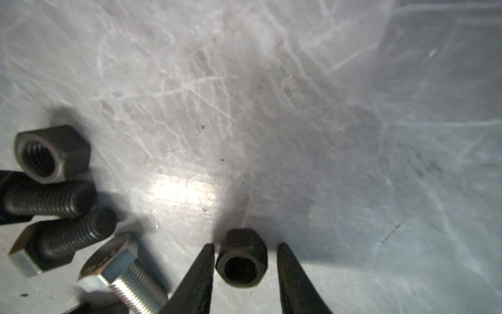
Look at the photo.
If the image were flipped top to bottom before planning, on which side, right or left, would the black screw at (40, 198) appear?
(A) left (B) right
A
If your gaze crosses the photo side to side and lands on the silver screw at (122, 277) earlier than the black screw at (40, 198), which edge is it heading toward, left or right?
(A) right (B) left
B
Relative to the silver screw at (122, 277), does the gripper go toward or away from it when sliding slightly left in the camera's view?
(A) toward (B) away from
A
